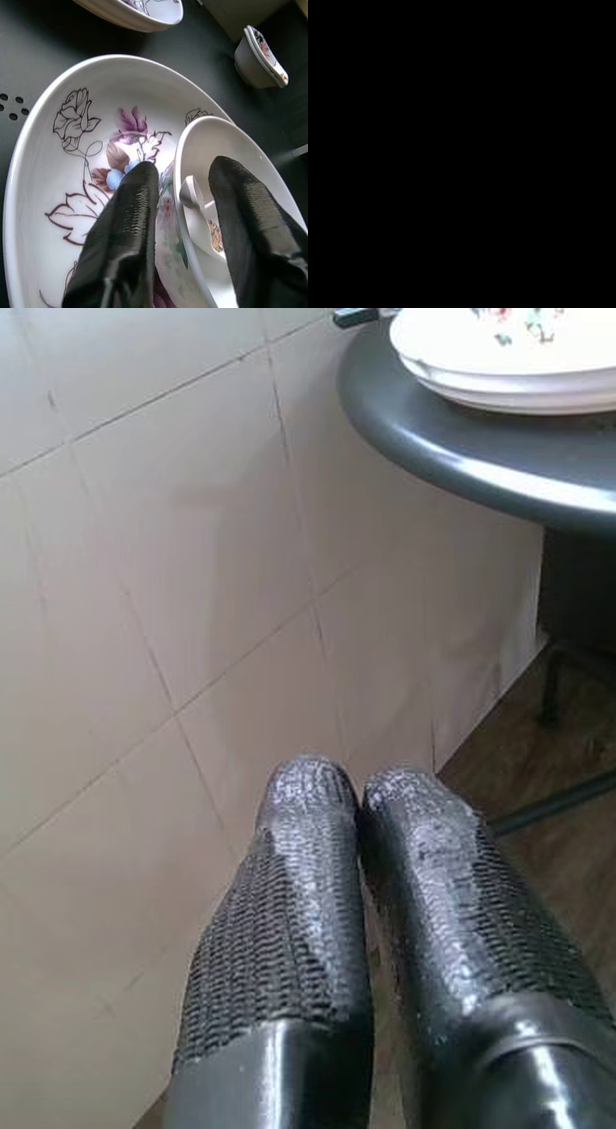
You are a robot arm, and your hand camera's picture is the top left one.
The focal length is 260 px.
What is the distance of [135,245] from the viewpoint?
6.0cm

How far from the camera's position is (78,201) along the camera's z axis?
126 mm

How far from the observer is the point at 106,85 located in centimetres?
15.0

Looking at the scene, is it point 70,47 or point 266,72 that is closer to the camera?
point 70,47

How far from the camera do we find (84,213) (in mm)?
125

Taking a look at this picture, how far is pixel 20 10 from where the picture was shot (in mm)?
163

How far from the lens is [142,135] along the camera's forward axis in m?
0.180

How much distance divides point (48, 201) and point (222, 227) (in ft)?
0.238

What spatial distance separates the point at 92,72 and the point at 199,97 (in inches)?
3.99

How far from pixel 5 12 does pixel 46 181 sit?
11.3 cm

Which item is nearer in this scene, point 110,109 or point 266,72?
point 110,109

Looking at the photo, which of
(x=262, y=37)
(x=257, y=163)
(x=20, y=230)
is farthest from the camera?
(x=262, y=37)

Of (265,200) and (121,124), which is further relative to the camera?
(121,124)

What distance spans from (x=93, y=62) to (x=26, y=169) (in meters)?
0.065

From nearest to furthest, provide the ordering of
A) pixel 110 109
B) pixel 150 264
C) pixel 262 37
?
1. pixel 150 264
2. pixel 110 109
3. pixel 262 37

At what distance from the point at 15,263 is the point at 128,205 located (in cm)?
3.6

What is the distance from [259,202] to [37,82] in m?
0.134

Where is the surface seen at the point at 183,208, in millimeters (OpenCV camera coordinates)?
(12, 22, 103)

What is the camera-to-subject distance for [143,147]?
175mm

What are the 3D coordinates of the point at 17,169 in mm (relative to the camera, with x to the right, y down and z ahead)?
(-44, 5, 84)

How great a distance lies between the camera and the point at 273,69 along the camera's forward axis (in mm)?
400

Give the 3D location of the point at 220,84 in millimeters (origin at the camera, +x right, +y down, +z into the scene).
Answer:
(97, -101, 369)

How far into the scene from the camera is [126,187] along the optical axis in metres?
0.081
